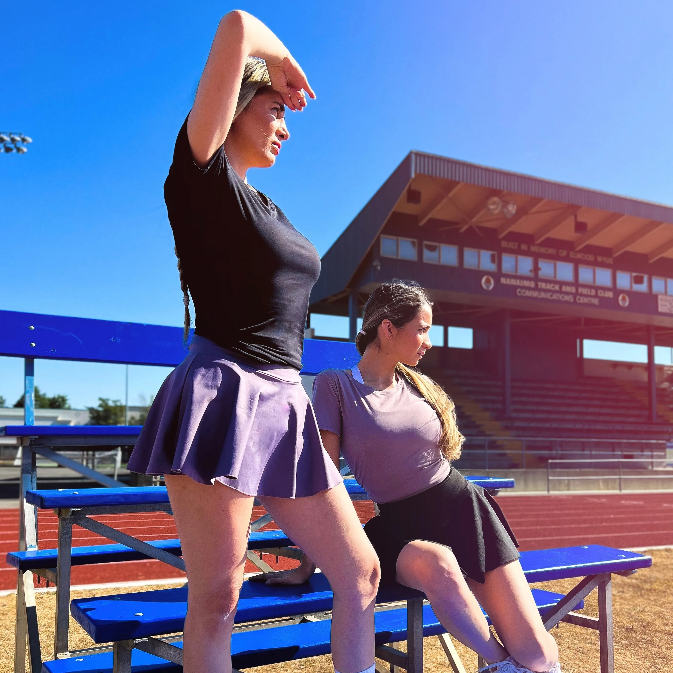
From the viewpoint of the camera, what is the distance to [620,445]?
17602 millimetres

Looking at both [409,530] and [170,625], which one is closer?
[170,625]

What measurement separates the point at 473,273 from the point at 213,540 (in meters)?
18.8

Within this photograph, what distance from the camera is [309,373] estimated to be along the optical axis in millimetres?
3870

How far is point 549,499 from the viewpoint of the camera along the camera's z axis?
1227 centimetres

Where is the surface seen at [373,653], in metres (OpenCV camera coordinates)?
(0.09, 0.78, 1.62)

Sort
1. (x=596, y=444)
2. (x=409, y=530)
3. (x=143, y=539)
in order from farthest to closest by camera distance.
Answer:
(x=596, y=444), (x=143, y=539), (x=409, y=530)

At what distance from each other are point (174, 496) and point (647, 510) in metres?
11.2

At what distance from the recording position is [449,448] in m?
2.24

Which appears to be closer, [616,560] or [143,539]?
[616,560]

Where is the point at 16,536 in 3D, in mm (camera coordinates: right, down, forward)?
(-3697, 2308, 7598)

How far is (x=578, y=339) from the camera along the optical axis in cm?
2613

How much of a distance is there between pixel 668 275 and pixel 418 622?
2386 cm

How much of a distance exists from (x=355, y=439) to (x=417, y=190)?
17013 mm

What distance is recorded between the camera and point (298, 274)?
64.8 inches

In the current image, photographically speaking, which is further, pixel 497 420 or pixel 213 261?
pixel 497 420

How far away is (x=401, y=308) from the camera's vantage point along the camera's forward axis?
2345 mm

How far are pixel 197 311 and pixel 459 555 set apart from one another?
117 cm

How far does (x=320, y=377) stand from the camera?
224cm

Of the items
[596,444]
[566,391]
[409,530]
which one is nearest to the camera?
[409,530]

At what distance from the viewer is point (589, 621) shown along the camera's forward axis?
2.83m

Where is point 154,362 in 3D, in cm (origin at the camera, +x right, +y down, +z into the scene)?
(-99, 14, 357)

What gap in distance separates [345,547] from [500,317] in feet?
71.4
